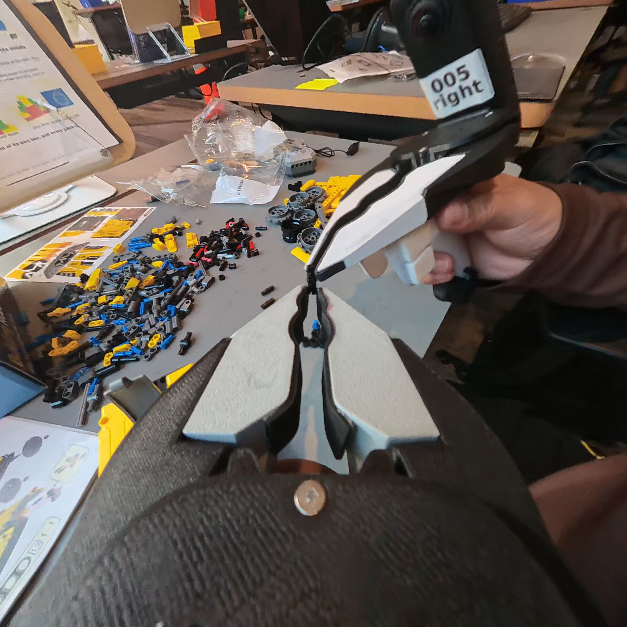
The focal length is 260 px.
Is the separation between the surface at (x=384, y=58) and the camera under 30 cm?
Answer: no
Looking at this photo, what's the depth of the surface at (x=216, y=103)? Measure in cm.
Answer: 42.7 cm
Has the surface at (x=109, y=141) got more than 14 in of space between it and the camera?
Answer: yes
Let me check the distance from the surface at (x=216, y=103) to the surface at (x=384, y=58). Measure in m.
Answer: 0.401 m
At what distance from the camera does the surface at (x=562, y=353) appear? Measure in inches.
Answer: 21.9 in
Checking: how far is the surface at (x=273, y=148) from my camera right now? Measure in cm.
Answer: 46.2 cm
